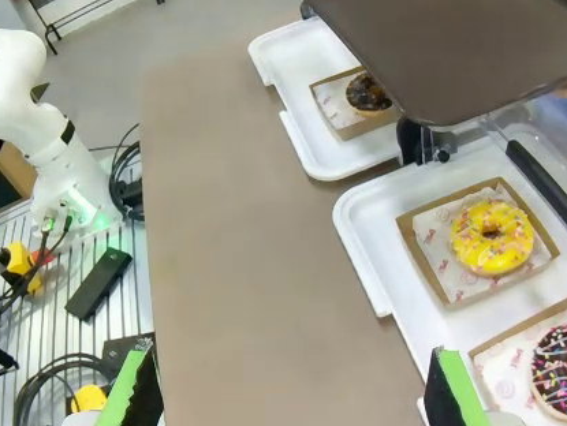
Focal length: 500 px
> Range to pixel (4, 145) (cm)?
226.7
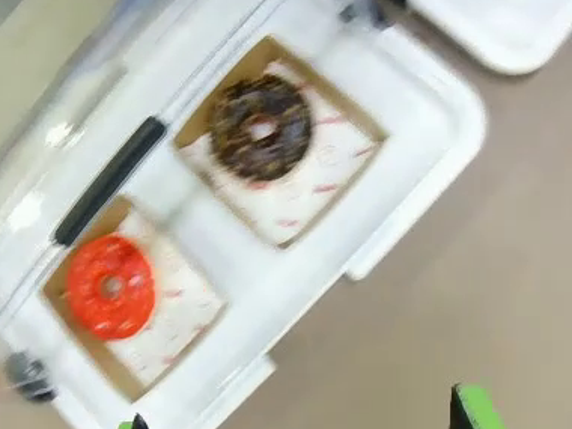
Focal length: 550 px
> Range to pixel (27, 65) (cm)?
144.3
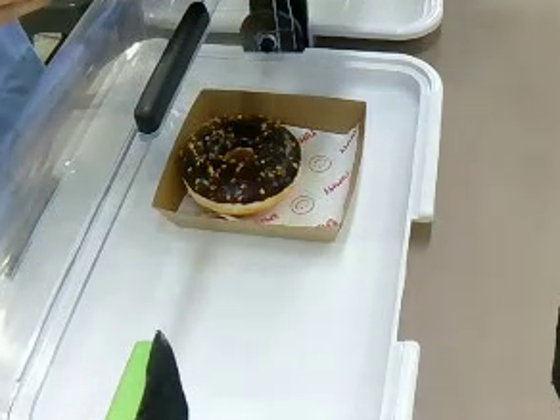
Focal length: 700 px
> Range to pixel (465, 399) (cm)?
44.3
